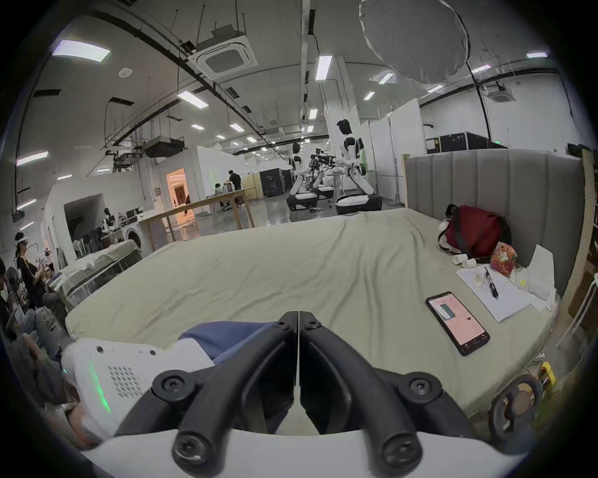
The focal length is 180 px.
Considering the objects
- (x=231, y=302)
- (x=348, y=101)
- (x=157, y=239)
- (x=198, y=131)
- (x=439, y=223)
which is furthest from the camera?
(x=198, y=131)

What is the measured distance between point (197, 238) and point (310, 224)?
2.954 ft

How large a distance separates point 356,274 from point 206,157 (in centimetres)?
807.6

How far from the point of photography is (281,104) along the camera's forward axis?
702.8cm

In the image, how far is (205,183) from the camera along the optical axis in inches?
251.61

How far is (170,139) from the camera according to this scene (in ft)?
16.107

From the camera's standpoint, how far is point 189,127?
22.015 ft

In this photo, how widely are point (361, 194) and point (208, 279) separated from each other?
99.38 inches

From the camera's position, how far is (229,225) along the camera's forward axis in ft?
13.642

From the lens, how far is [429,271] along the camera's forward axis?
400 millimetres

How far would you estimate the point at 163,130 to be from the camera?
5410 millimetres

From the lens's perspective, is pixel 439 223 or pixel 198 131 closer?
pixel 439 223

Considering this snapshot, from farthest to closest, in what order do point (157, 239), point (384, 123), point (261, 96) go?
point (261, 96) > point (384, 123) > point (157, 239)

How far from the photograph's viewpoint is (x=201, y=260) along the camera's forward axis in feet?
2.524

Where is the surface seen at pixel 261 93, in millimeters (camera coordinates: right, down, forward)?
(-1657, -6403, 5923)

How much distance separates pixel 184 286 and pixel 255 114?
9.911 metres

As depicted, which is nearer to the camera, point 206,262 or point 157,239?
point 206,262

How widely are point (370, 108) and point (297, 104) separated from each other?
402.9 centimetres

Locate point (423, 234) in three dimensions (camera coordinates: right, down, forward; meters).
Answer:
(0.521, -0.020, 0.624)

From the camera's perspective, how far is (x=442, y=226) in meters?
0.599

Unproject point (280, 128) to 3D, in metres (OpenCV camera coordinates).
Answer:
(-0.929, -5.600, 7.778)

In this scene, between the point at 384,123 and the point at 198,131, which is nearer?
the point at 384,123

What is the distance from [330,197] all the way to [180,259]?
455.6 centimetres
